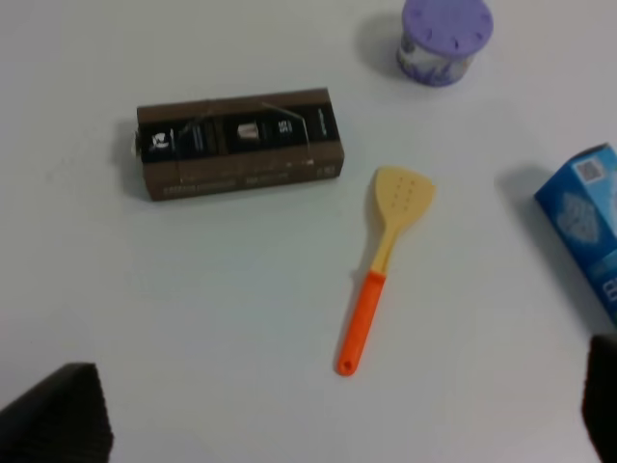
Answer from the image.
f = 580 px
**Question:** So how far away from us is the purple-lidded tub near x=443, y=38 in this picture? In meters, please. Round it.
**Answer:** It's about 0.49 meters away.

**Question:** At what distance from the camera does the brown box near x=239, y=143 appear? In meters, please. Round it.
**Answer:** Roughly 0.44 meters from the viewpoint.

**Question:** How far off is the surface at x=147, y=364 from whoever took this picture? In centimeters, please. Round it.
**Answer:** Close to 40 centimeters.

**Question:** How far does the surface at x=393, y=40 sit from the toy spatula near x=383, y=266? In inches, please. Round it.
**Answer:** Best guess: 9 inches.

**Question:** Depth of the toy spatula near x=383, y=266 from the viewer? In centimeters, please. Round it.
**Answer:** 44 centimeters from the camera.

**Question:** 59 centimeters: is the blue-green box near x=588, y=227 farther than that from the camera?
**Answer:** no

